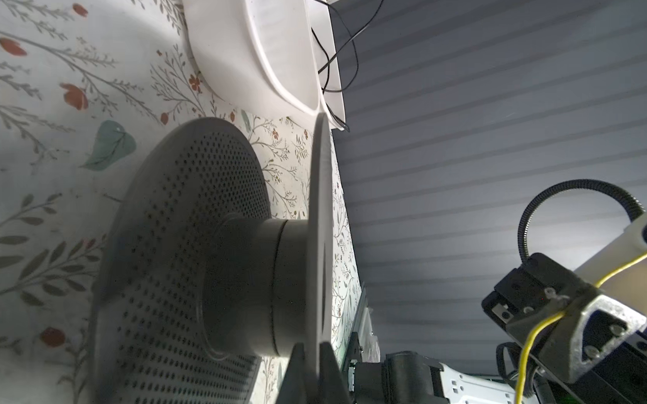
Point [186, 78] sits twenty centimetres from the camera.
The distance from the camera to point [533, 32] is fifty-nine centimetres.
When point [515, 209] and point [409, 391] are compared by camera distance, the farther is point [515, 209].
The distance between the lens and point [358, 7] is sixty-seven centimetres.
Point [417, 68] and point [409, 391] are sixty-three centimetres apart.
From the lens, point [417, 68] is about sixty-five centimetres away.
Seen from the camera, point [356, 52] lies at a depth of sixty-nine centimetres.
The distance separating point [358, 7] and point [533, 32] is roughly thirty-nine centimetres.
